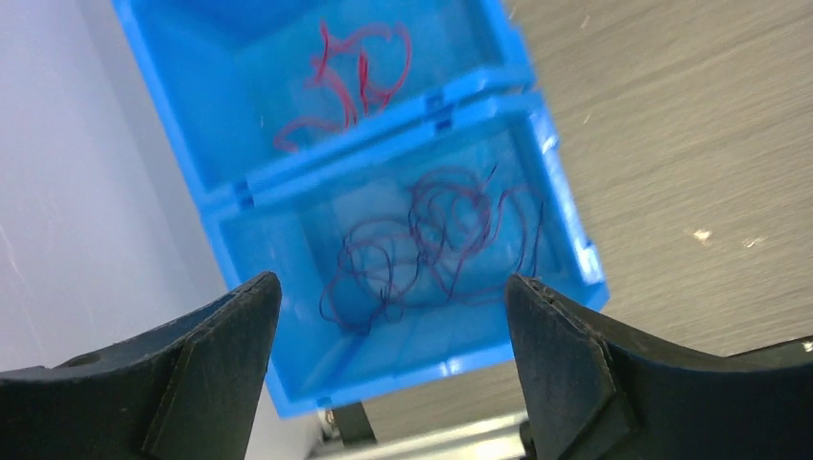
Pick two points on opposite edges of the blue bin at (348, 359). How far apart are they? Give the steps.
Actual span ≈ 14.7 cm
Opposite edges: (368, 148), (457, 373)
Apparent span = √((457 − 368)² + (373 − 148)²) = 242 px
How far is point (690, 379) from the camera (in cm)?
5.6
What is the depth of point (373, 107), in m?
0.353
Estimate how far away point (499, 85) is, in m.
0.242
